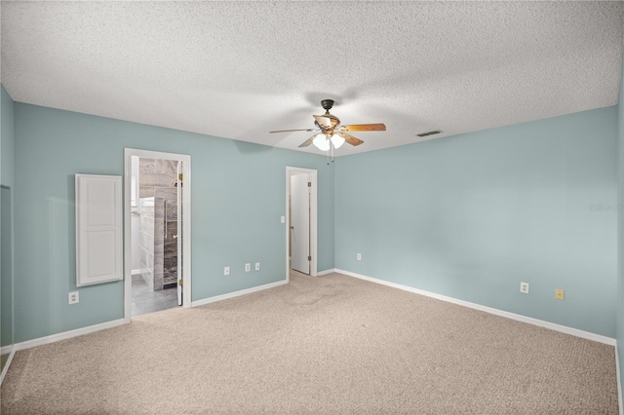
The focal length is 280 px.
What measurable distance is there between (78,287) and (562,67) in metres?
4.86

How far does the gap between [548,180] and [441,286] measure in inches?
76.5

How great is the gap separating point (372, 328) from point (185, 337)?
205 centimetres

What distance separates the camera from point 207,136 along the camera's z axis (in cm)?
407

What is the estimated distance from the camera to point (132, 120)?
3.38m

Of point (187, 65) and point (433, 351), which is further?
point (433, 351)

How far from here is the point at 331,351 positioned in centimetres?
275

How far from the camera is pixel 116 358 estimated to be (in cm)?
262

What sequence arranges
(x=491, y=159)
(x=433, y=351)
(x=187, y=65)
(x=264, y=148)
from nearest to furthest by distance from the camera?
(x=187, y=65) → (x=433, y=351) → (x=491, y=159) → (x=264, y=148)

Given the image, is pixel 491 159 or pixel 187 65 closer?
pixel 187 65

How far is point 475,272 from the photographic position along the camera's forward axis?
3.88 meters

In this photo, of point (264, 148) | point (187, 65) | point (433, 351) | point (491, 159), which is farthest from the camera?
point (264, 148)

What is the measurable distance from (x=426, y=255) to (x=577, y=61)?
9.80ft

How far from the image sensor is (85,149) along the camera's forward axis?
3109 mm

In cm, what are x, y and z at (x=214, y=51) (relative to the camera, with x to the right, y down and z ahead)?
(-65, -103, 188)

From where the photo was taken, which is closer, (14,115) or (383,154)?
(14,115)

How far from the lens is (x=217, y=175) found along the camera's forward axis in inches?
165

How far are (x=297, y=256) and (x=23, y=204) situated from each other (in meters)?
4.15

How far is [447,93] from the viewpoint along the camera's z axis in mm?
2574

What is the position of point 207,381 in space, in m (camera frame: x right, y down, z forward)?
(-0.84, 1.39, 2.28)

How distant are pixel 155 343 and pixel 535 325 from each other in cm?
422

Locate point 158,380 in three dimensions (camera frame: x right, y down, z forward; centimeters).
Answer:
(-124, 140, 230)

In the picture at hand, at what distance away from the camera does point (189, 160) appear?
153 inches
